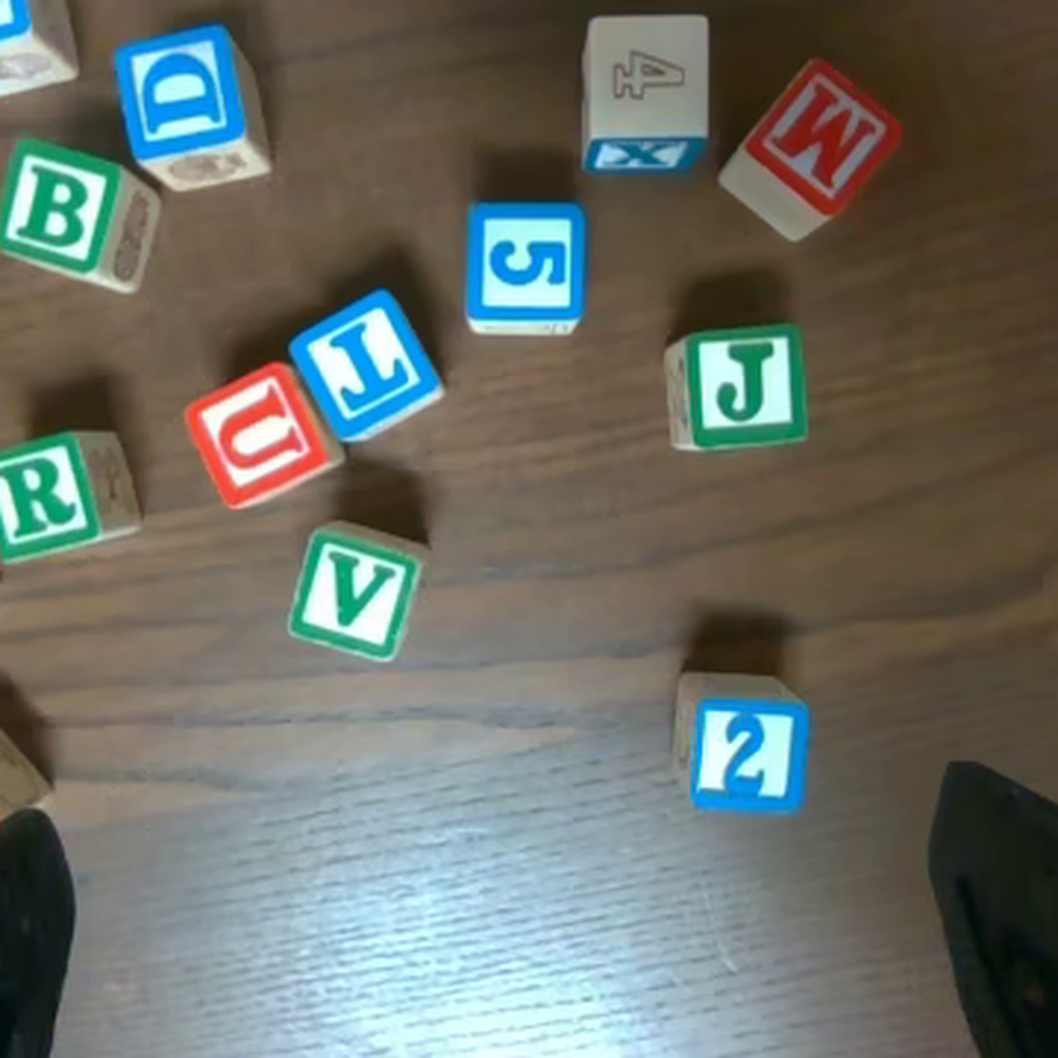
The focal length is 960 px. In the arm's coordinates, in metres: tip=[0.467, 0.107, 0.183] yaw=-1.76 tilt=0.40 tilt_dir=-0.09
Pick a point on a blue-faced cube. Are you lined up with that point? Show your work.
Blue-faced cube: at (527, 248)
Going straight down, the gripper lands at: (497, 624)
Gap right in the picture ≈ 0.007 m
Gap up in the picture ≈ 0.102 m
Picture right, in the arm's axes = (cos(yaw), sin(yaw)) = (cos(-1.76), sin(-1.76)) = (-0.188, -0.982)
Picture up, in the arm's axes = (-sin(yaw), cos(yaw)) = (0.982, -0.188)
Move = gap right × picture right + gap up × picture up = 0.007 × (-0.188, -0.982) + 0.102 × (0.982, -0.188) = (0.099, -0.026) m
Goal = tip + move = (0.467, 0.107) + (0.099, -0.026) = (0.566, 0.081) m
Distance to move = √(0.099² + (-0.026)²) = 0.102 m
Lined up (within 0.02 m)? 0.102 ≥ 0.02, so no
